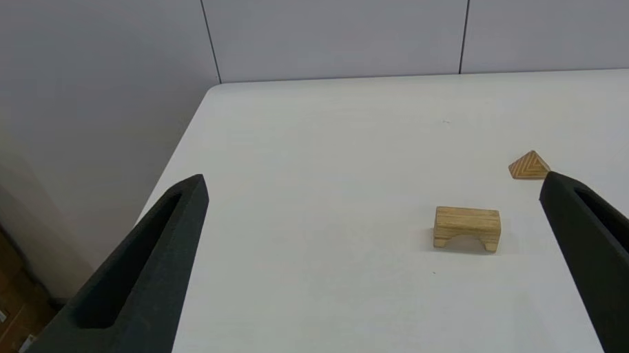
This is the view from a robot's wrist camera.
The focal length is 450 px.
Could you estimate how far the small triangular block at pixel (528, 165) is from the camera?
494 mm

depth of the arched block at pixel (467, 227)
402 mm

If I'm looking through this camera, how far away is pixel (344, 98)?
684 mm

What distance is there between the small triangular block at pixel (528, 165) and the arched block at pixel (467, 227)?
151 mm

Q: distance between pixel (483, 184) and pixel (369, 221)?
143 mm

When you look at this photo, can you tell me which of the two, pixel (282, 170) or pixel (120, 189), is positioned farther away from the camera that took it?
pixel (120, 189)

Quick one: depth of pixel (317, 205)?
491 mm

